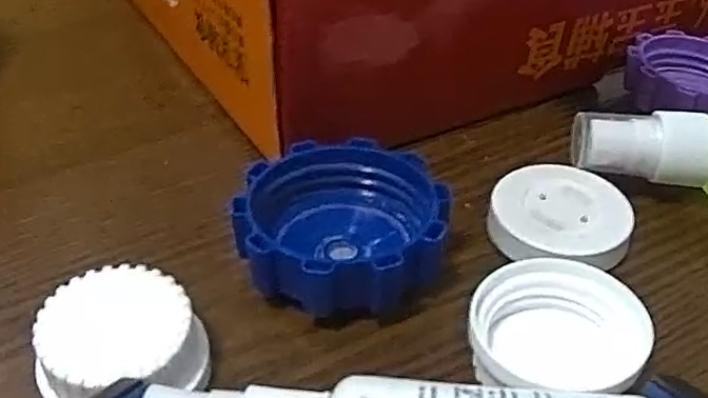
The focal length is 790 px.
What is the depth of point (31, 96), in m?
0.273
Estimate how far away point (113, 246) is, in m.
0.209
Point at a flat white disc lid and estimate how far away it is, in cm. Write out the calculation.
Location: (562, 214)
Opposite edges: (488, 207), (635, 222)
Size in pixels = √((635 − 488)² + (222 − 207)²) = 148 px
True size ≈ 4.2 cm
Distance = focal length × true size / size in pixels = 790 × 4.2 / 148 = 22.4 cm
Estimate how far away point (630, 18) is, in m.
0.279
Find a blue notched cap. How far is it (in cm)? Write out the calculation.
Location: (341, 232)
Opposite edges: (233, 234), (450, 225)
Size in pixels = √((450 − 233)² + (234 − 225)²) = 217 px
True size ≈ 5.3 cm
Distance = focal length × true size / size in pixels = 790 × 5.3 / 217 = 19.3 cm
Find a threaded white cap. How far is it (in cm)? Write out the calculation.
Location: (562, 339)
Opposite edges: (468, 319), (654, 332)
Size in pixels = √((654 − 468)² + (332 − 319)²) = 186 px
True size ≈ 4.3 cm
Distance = focal length × true size / size in pixels = 790 × 4.3 / 186 = 18.3 cm
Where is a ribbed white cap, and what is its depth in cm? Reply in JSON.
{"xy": [121, 344], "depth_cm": 15.8}
